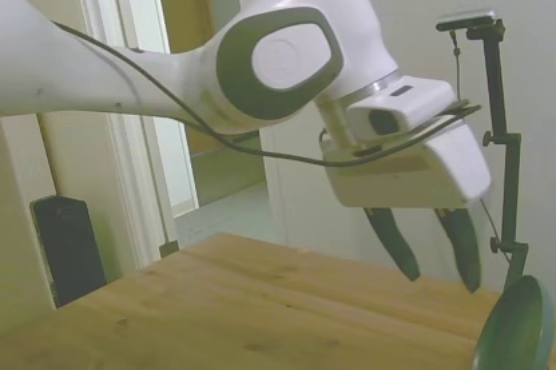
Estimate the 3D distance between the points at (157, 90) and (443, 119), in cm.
26.5
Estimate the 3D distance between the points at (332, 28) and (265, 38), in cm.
6.6
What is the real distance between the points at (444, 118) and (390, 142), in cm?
5.0
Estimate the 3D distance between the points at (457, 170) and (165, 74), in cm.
28.5
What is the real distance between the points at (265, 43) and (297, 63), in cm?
3.0
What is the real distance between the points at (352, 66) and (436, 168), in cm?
11.6
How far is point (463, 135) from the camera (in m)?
0.44
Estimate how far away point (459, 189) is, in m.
0.44
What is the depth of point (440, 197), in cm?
46.2
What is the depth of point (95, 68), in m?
0.47
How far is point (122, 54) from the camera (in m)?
0.48
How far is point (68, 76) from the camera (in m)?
0.44
